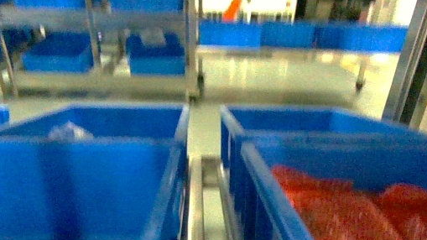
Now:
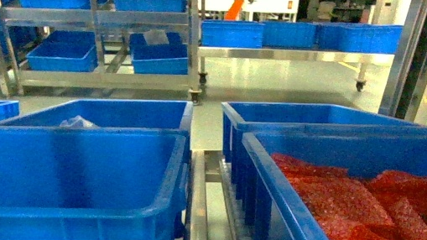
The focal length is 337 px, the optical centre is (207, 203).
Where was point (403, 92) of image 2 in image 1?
[408, 94]
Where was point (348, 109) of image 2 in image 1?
[351, 115]
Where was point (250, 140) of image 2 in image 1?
[249, 152]
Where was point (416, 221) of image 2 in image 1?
out of view
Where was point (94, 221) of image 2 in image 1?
out of view
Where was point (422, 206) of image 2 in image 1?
out of view
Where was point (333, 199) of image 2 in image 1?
[338, 216]
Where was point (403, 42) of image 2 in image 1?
[409, 43]
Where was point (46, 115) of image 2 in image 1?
[35, 122]
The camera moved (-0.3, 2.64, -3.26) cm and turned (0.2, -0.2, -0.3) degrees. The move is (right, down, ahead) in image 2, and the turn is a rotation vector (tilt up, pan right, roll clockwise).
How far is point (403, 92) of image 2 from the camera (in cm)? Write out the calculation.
In image 1: (408, 94)
Lens distortion: small
With the camera's turn undone = (408, 94) rotated by (-0.2, 0.2, 0.3) degrees = (410, 96)
Shift in x = 410 − 403 = 7 px, too small to triangulate
Depth by eye ≈ 81.6 cm
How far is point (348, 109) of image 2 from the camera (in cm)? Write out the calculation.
In image 1: (351, 115)
Lens distortion: small
With the camera's turn undone = (351, 115) rotated by (-0.2, 0.2, 0.3) degrees = (353, 117)
Shift in y = 117 − 109 = 8 px, too small to triangulate
Depth by eye ≈ 92.1 cm
